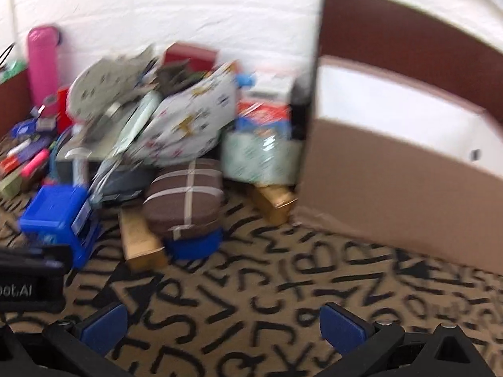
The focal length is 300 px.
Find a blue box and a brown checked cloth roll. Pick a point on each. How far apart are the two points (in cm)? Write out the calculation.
Blue box: pixel (60, 215), depth ≈ 22.0 cm
Brown checked cloth roll: pixel (182, 204), depth ≈ 21.1 cm
Gap across the image ≈ 10.6 cm
Depth gap = 22.0 - 21.1 = 0.9 cm
Total distance = sqrt(gap across the image^2 + depth gap^2) = sqrt(10.6^2 + 0.9^2) = 10.6 cm
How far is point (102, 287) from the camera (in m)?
0.24
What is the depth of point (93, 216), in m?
0.26
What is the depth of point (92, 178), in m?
0.30
